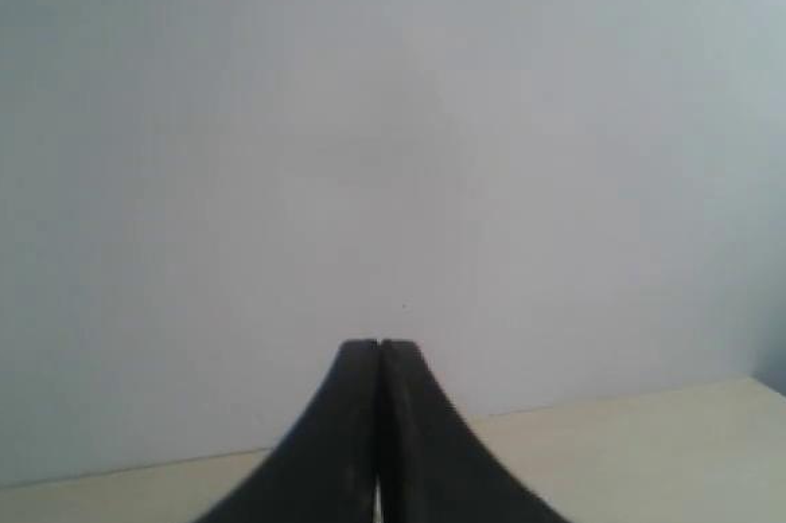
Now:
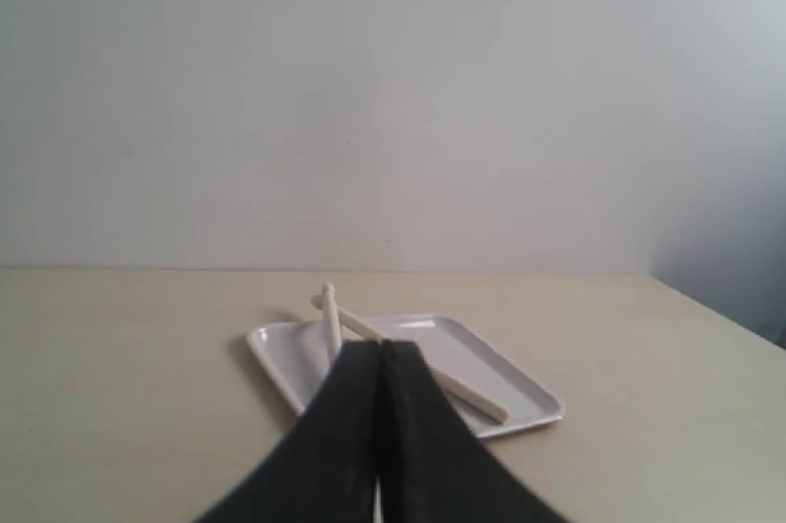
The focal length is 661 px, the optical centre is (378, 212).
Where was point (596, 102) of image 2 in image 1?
[662, 225]
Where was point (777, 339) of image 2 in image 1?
out of view
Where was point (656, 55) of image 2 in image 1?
[723, 169]
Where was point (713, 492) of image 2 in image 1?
out of view
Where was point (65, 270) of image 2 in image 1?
[140, 472]
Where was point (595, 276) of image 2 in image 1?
[685, 391]
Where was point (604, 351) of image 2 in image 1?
[696, 509]
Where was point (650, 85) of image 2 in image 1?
[721, 198]
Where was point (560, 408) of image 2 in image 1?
out of view
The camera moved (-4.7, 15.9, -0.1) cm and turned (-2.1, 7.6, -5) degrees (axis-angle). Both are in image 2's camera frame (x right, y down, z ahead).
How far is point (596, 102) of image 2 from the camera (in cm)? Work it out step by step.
In image 1: (662, 225)
Lens distortion: small
Corrected for the turn = (662, 225) rotated by (2.1, -7.6, 5) degrees = (562, 221)
Disparity in y = 221 - 102 = 119 px
Pixels from centre = 221 - 212 = 9 px
Depth = (focal length · move down - pixels from centre · move ahead) / disparity = (661 · 15.9 - 9 · (-0.1)) / 119 = (10509.9 - (-0.9)) / 119 = 10510.8 / 119 = 88.3 cm
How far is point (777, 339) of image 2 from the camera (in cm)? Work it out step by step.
In image 1: out of view, so can't triangulate
Estimated depth ≈ 136.5 cm
